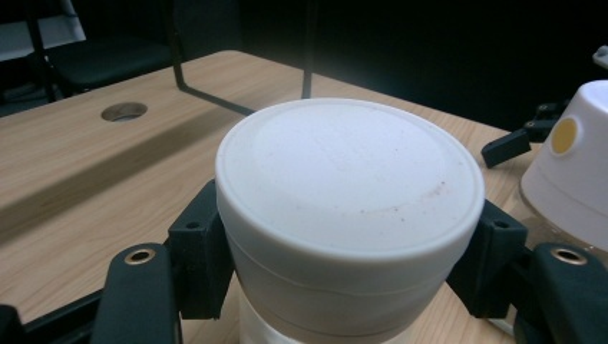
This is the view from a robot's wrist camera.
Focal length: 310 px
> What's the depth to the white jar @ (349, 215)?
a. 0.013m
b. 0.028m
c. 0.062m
c.
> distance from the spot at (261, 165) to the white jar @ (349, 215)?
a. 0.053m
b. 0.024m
b.
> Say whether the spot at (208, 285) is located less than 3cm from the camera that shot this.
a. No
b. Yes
a.
